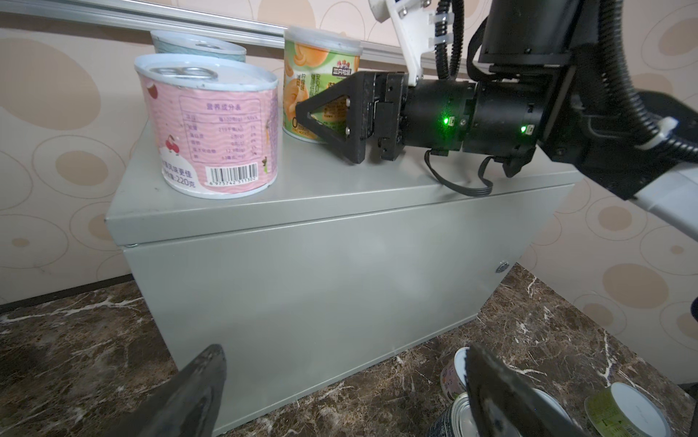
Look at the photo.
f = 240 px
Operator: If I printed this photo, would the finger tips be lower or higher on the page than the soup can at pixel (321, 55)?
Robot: lower
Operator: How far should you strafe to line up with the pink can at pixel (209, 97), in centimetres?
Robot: 6.7 cm left
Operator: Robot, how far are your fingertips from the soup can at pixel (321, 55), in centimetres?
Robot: ~22.3 cm
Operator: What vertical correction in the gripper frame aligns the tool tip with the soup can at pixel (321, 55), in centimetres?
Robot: 11.2 cm up
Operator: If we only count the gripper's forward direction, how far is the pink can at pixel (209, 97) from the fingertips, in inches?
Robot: ~2.9 in
